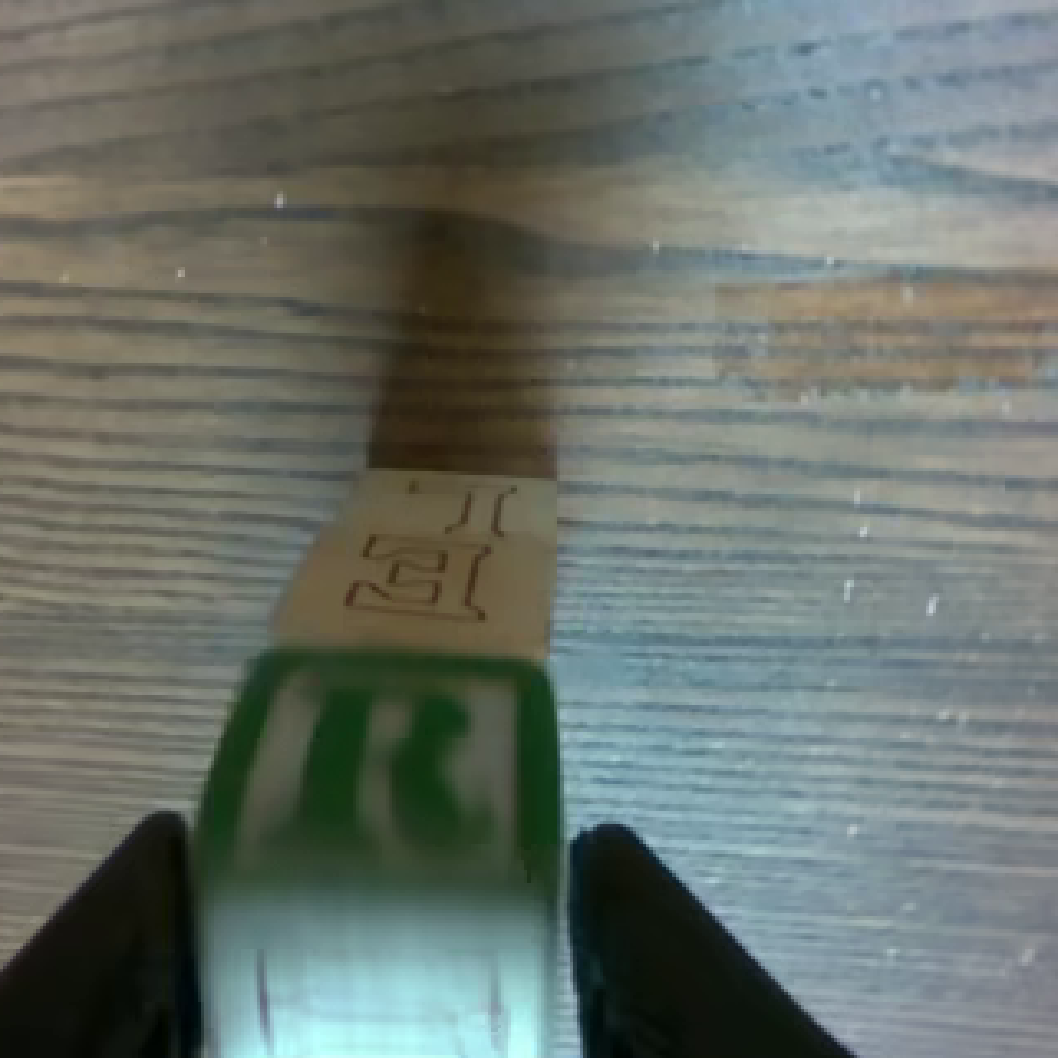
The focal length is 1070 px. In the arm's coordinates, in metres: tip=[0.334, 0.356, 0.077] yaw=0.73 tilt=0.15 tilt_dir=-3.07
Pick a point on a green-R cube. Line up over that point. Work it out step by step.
Green-R cube: pixel (377, 835)
Spot straight below the gripper: (413, 875)
Gap right in the image ~ -0.002 m
Gap up in the image ~ 0.011 m
Image right, in the arm's axes = (cos(yaw), sin(yaw)) = (cos(0.73), sin(0.73)) = (0.745, 0.667)
Image up, in the arm's axes = (-sin(yaw), cos(yaw)) = (-0.667, 0.745)
Move = gap right * image right + gap up * image up = -0.002 * (0.745, 0.667) + 0.011 * (-0.667, 0.745) = (-0.009, 0.007) m
New position = tip + move = (0.334, 0.356) + (-0.009, 0.007) = (0.325, 0.363) m
Length of the move = sqrt((-0.009)**2 + 0.007**2) = 0.011 m
Lined up before the move (within 0.02 m)? 0.011 < 0.02, so yes
